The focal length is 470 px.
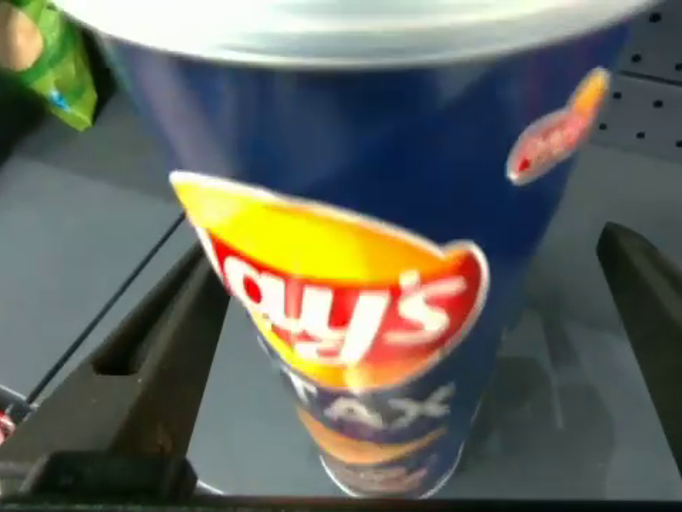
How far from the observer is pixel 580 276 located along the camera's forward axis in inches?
9.97

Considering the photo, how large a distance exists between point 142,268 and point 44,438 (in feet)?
0.77

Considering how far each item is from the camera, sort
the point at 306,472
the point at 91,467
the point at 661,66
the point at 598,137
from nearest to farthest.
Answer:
the point at 91,467
the point at 306,472
the point at 661,66
the point at 598,137

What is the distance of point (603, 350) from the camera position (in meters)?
0.23

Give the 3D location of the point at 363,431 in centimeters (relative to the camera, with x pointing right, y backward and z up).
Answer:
(0.5, -10.5, -3.9)

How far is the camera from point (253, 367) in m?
0.24

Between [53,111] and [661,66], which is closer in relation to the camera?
[661,66]

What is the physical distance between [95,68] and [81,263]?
200 mm

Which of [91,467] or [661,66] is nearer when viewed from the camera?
[91,467]

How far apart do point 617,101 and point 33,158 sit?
0.41 metres

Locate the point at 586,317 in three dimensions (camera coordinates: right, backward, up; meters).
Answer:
(0.131, -0.238, -0.033)

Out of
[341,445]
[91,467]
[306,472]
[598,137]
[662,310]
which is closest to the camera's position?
[91,467]

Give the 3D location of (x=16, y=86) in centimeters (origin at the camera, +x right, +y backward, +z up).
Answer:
(-23.7, -36.1, 12.5)

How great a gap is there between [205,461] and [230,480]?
0.01 meters

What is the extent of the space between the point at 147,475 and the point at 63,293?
0.827 feet

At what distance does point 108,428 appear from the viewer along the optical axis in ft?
0.23

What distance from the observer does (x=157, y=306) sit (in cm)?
9.2

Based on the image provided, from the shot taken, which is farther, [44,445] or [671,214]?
[671,214]

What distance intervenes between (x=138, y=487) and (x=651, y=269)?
101mm

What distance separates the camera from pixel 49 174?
0.34 meters

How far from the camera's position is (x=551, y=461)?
0.20 metres

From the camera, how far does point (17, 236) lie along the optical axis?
31.0 cm

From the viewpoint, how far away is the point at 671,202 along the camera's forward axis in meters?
0.28
